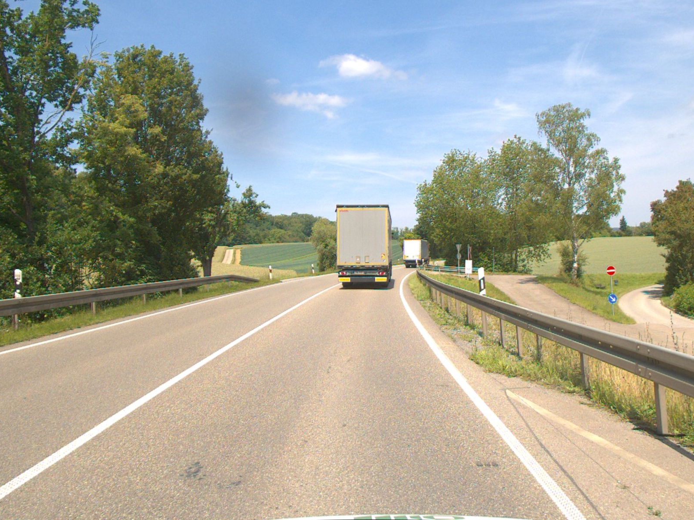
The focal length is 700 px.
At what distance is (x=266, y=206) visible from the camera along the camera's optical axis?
209 feet

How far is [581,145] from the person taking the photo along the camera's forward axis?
6278 cm

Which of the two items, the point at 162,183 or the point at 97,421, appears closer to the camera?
the point at 97,421

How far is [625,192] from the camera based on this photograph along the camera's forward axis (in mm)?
59478

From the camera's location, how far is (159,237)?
100.0 feet

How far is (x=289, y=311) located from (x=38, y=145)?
370 inches

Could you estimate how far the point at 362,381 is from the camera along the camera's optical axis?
28.8ft

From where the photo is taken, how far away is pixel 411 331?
583 inches

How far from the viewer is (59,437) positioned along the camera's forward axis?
6.17m

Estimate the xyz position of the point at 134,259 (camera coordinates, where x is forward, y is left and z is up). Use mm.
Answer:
(29789, 8941, 5)

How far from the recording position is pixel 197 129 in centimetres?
3379

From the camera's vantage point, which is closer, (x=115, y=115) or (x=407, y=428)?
(x=407, y=428)

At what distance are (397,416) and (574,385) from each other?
249 cm

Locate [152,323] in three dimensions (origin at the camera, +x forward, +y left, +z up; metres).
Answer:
(17.30, 4.75, -1.48)

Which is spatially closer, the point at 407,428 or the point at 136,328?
the point at 407,428

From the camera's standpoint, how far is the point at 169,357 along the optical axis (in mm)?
11032

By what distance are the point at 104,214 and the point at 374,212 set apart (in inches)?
510

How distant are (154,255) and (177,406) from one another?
977 inches

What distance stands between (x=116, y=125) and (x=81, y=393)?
21.3 metres

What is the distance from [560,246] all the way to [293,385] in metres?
69.3

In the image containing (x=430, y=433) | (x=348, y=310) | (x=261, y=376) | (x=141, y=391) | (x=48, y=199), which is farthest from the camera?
(x=48, y=199)

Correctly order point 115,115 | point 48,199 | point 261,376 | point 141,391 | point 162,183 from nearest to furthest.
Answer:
point 141,391 < point 261,376 < point 48,199 < point 115,115 < point 162,183

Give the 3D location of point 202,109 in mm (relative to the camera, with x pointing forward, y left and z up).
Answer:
(32261, 6621, 6552)
